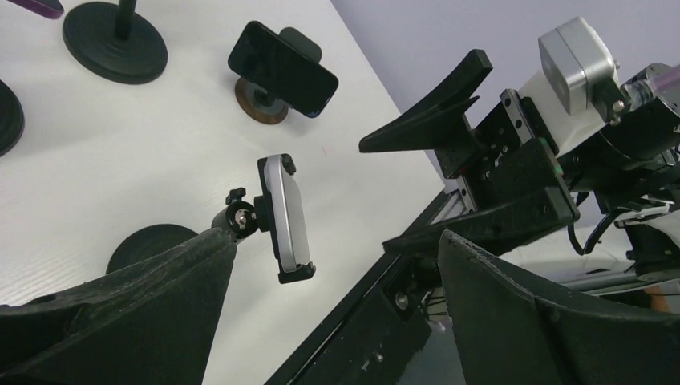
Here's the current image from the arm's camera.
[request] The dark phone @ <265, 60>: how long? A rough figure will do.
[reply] 6 inches.
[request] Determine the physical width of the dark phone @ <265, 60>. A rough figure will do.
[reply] 3 inches.
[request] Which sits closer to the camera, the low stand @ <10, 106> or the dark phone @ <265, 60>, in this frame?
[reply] The low stand.
